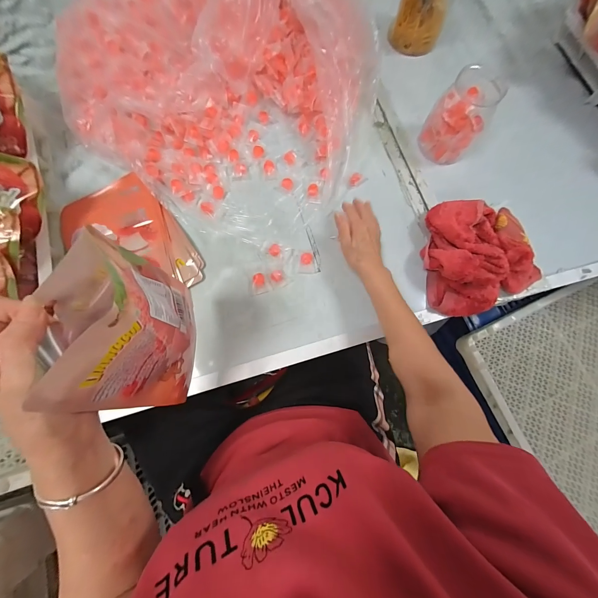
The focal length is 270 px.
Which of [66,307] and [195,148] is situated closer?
[66,307]

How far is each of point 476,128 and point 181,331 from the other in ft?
1.91

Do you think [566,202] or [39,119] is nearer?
[39,119]

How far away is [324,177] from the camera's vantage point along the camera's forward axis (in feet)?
1.69

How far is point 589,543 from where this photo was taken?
160mm

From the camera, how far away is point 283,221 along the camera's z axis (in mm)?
506

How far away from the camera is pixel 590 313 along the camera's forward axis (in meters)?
0.69

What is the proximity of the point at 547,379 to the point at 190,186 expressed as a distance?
2.971 feet

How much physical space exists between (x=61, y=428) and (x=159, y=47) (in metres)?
0.65

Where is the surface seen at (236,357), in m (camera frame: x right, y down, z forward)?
(-0.103, 0.096, 0.446)

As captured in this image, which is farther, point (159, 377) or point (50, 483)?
point (159, 377)

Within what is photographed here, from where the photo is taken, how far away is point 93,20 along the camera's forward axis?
49.7cm

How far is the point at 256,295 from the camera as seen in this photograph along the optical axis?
0.47m

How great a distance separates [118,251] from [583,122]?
3.071ft

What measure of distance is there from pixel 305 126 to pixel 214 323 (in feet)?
1.40

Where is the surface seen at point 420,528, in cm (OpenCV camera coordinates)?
(8.0, 15.2, 17.9)

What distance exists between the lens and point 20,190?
400 mm

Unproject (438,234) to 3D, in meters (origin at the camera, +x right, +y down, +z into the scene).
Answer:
(0.249, -0.115, 0.482)

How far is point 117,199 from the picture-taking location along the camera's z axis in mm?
484

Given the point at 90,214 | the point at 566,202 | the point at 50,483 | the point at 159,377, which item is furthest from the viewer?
the point at 566,202

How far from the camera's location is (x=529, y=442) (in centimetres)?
61.9

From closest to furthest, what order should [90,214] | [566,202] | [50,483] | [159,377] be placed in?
[50,483], [159,377], [90,214], [566,202]

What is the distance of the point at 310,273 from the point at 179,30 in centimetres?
53.9
